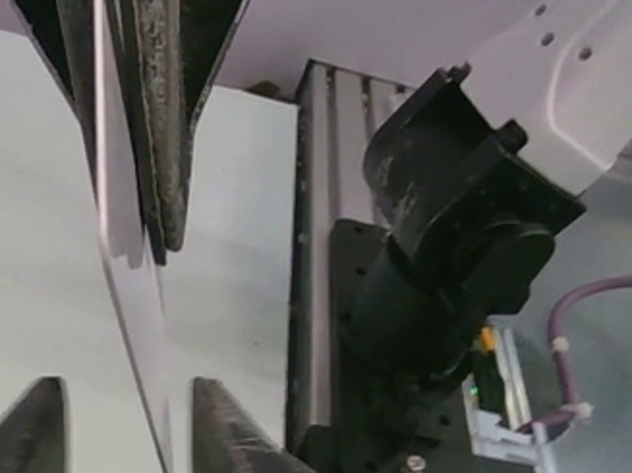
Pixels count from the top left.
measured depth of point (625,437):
49.1 cm
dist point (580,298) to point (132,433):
32.6 cm
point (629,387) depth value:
52.6 cm
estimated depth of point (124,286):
12.8 cm
